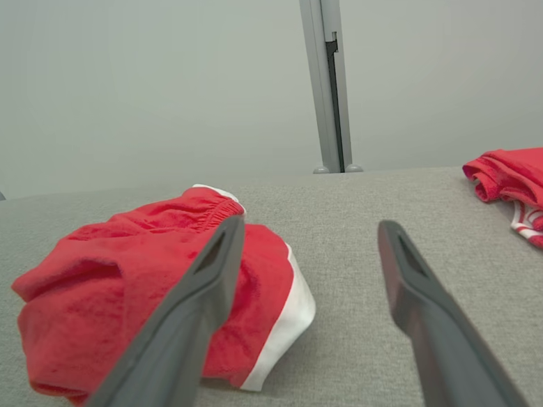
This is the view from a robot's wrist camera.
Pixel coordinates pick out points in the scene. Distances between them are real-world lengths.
Report the point-to-point distance between pixel 91,118 and pixel 447,175.
Answer: 76.6 centimeters
Which of pixel 334,40 and pixel 201,305 is at the greater distance from the camera?
Answer: pixel 334,40
Along the viewing direction, how far away is pixel 91,118?
Answer: 81.2 centimeters
